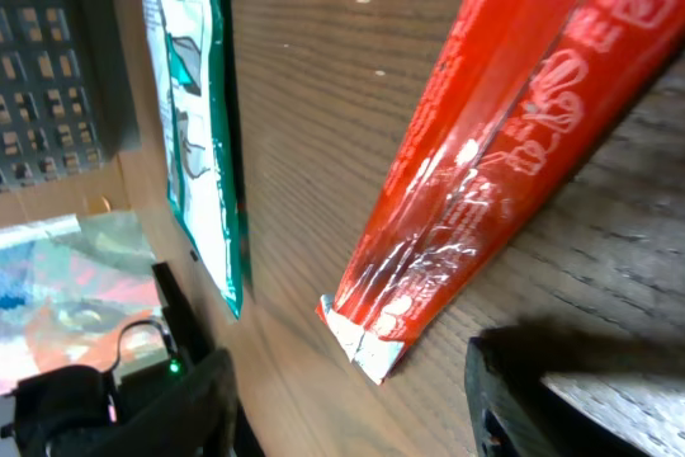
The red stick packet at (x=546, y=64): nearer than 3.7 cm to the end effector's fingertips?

No

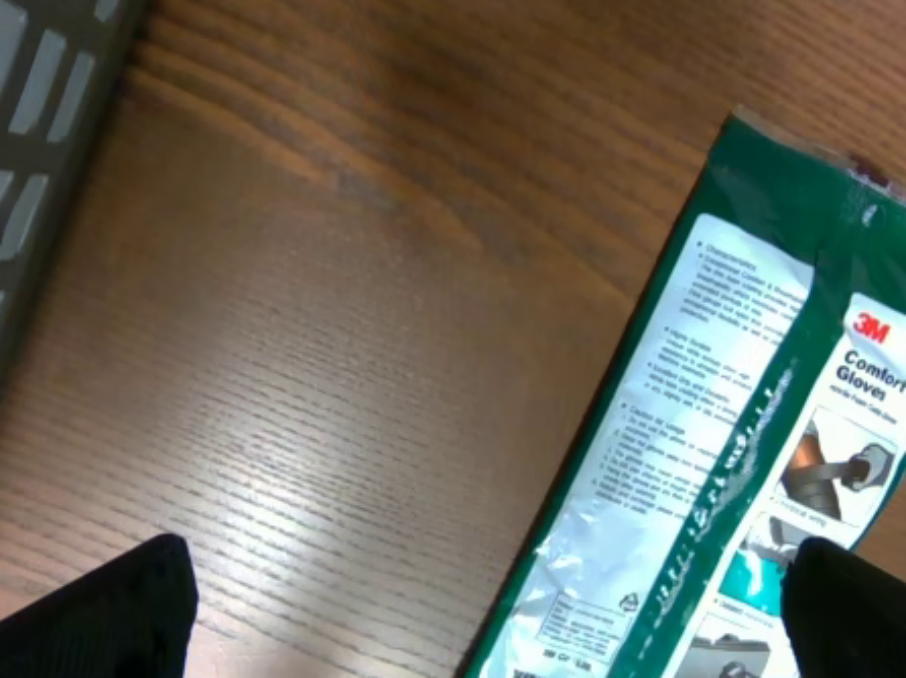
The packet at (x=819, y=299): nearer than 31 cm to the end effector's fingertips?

Yes

